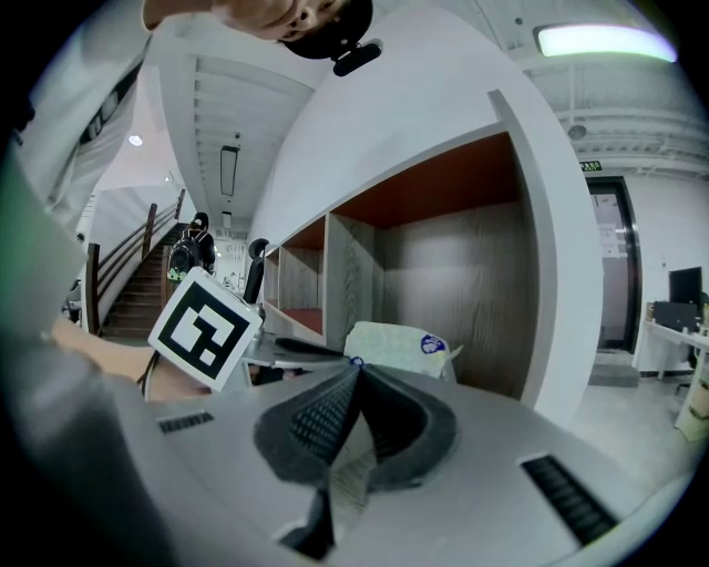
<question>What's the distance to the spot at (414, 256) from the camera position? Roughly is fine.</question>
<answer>It's about 28 cm away.</answer>
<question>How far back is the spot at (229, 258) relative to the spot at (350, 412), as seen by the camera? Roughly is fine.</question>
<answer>367 cm behind.</answer>
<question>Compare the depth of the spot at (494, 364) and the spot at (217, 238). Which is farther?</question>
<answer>The spot at (217, 238) is deeper.</answer>
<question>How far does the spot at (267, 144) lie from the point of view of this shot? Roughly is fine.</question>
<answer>About 160 cm.</answer>
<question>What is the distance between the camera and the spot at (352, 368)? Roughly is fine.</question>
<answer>Looks like 10 cm.</answer>
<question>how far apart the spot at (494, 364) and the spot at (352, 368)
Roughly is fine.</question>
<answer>~21 cm</answer>
